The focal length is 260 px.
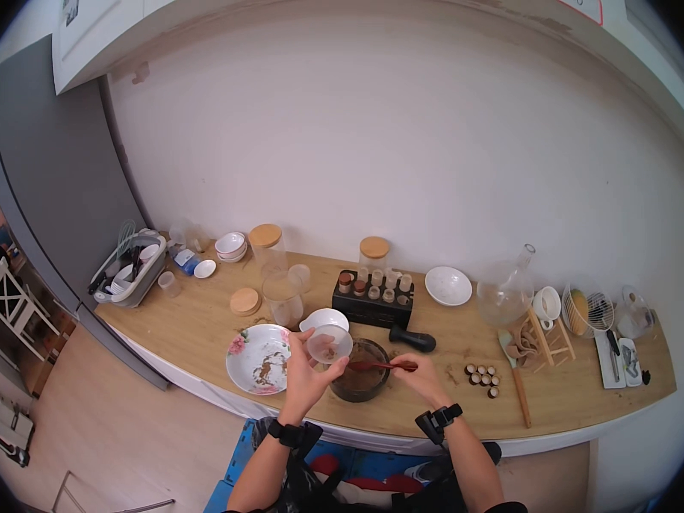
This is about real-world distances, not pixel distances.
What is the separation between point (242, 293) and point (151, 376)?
38.24 inches

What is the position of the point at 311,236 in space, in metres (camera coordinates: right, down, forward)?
(-0.101, -0.065, 0.857)

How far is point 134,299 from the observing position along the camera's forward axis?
711 mm

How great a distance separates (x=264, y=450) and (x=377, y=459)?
84.5 centimetres

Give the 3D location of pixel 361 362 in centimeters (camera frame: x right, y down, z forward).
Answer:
(4.3, 23.5, 54.9)

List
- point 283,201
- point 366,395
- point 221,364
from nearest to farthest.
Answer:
1. point 366,395
2. point 221,364
3. point 283,201

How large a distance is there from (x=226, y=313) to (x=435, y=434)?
0.65 metres

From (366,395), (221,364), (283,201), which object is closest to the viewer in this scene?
(366,395)

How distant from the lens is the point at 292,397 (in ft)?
1.16

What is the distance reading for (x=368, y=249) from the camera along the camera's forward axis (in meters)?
0.74

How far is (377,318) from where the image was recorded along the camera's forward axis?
26.96 inches

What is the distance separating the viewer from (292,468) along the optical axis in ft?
1.58

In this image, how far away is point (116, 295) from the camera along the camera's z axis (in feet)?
2.02

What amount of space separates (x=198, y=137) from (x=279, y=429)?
2.780ft

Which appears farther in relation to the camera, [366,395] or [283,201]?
[283,201]

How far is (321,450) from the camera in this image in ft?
3.02

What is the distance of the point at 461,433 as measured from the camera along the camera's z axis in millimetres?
322

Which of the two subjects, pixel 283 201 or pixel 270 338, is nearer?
pixel 270 338

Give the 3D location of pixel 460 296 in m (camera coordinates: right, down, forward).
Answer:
(0.356, 0.119, 0.730)

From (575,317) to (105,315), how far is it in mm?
1681

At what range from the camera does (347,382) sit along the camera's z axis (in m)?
0.51

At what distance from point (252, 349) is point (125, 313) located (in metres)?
0.57
